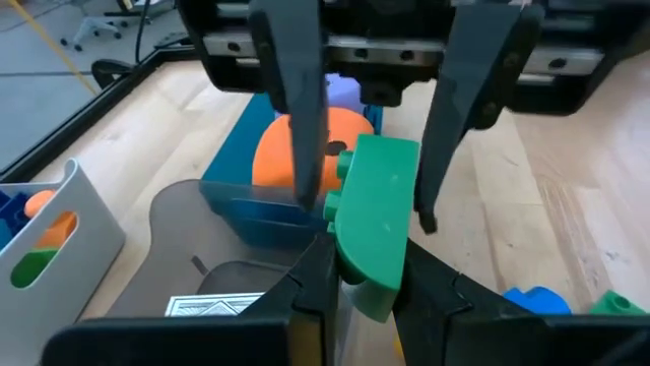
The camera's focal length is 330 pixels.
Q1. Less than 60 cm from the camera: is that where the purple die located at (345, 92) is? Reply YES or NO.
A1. YES

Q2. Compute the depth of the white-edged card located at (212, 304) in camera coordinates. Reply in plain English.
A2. 19.1 cm.

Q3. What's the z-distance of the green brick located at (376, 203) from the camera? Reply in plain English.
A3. The depth is 9.0 cm.

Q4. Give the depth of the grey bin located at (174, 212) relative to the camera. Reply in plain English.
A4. About 22.0 cm from the camera.

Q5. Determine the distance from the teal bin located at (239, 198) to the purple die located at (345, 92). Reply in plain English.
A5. Somewhere around 12.3 cm.

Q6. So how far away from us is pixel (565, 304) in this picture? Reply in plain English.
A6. Depth: 18.3 cm.

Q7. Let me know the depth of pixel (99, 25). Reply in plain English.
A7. It's about 345.0 cm away.

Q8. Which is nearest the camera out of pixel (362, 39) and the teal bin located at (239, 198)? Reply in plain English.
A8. Pixel (362, 39) is in front.

